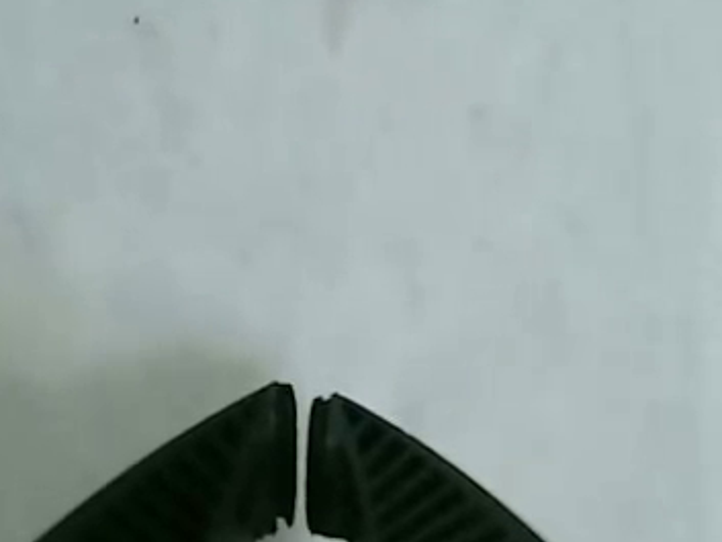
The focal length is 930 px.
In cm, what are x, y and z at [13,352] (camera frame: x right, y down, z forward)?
(-5.2, 1.2, 13.7)

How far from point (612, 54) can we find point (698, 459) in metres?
0.063

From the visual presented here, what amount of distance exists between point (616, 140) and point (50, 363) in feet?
0.304

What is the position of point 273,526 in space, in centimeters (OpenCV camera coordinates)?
(-1.2, 3.4, 12.1)

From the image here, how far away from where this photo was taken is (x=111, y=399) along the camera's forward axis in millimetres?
139

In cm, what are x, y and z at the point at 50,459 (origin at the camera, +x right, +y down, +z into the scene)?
(-4.6, 2.8, 13.7)

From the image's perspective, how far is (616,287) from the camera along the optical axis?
144 mm

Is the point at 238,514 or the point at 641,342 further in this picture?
the point at 641,342

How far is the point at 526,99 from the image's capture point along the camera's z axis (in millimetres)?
145

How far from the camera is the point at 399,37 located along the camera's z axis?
14.5 cm

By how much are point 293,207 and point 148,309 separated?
0.027 m

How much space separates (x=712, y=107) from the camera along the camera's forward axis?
0.147m

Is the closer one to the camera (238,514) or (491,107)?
(238,514)

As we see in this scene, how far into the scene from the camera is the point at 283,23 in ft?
0.471

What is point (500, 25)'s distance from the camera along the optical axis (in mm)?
145

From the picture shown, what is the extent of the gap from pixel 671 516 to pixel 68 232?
101mm

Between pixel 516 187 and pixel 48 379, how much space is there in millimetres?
77

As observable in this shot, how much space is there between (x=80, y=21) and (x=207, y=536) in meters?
0.084

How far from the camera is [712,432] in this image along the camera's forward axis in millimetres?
144

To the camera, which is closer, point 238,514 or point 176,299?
point 238,514

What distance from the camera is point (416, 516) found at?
10.2 cm
